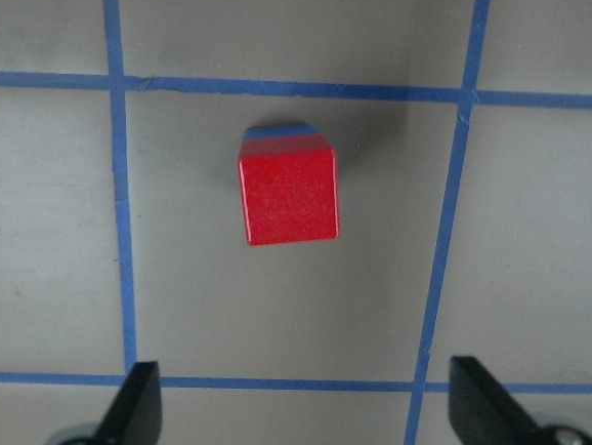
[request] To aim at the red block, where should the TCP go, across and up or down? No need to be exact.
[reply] Slide 0.00 m to the left and 0.07 m up.
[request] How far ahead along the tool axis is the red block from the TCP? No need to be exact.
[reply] The red block: 0.09 m.
